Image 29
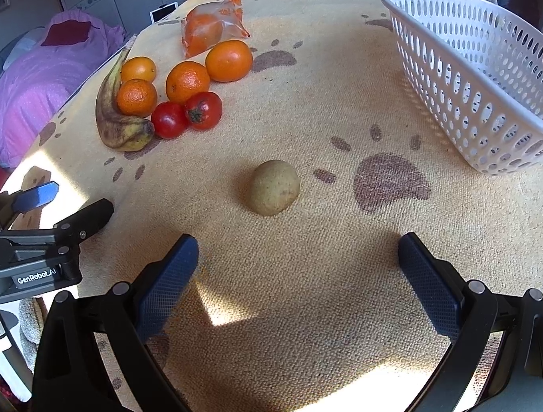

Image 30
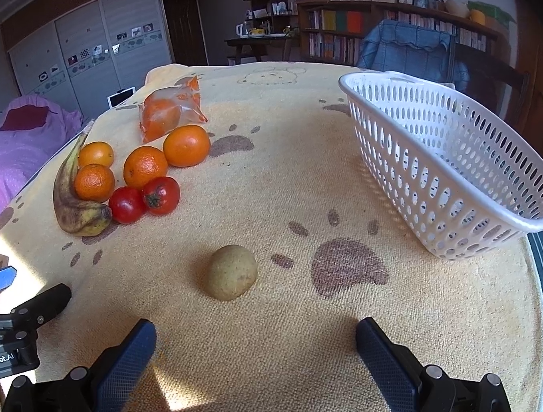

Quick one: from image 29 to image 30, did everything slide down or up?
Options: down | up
down
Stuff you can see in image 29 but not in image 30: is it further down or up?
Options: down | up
down
